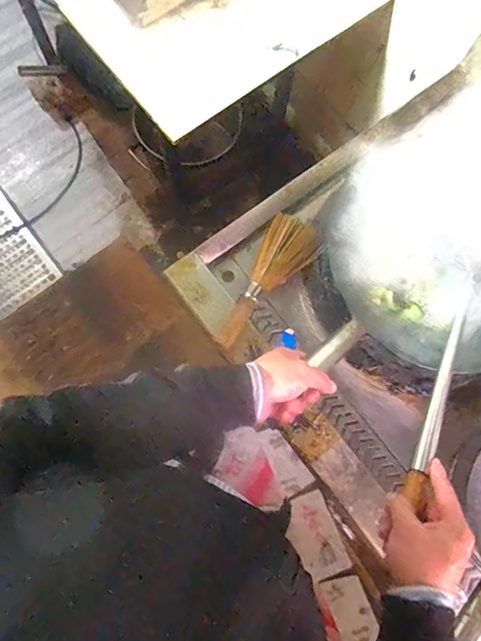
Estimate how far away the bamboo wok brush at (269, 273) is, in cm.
81.2
